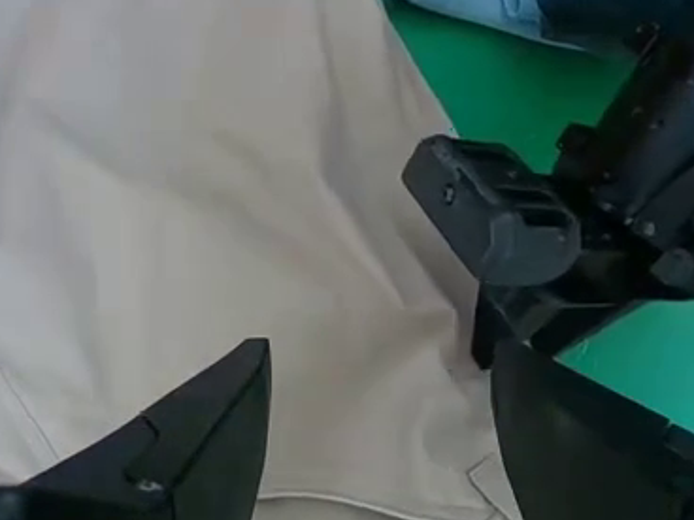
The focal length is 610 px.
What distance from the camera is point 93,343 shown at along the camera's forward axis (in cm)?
25.8

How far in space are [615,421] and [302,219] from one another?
0.723 ft

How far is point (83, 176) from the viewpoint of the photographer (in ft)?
0.888

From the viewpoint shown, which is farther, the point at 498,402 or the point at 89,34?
the point at 89,34

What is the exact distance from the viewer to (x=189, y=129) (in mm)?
287

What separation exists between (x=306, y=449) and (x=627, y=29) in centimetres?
23.2

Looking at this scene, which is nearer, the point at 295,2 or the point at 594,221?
the point at 594,221

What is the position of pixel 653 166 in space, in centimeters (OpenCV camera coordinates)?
(9.0, -2.8, 18.6)

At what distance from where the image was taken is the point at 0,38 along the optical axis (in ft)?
0.925

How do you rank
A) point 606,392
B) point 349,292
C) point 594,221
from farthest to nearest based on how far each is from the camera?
point 349,292 → point 594,221 → point 606,392

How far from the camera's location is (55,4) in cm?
28.7

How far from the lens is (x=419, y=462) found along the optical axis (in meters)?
0.274

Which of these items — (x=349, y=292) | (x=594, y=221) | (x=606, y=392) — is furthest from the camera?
(x=349, y=292)

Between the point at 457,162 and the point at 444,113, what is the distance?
0.448 ft

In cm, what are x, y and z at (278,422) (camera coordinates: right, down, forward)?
(-3.1, 7.2, 26.6)

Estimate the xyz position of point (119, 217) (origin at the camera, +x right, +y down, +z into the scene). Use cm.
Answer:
(-10.3, -1.9, 26.9)

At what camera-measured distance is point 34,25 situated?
0.284 meters

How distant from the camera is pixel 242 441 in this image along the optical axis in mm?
83

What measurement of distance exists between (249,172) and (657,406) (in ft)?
0.737

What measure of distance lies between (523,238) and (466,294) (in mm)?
129

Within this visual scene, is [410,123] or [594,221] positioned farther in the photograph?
[410,123]

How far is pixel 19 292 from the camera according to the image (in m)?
0.258

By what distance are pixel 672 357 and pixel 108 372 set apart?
0.265 meters
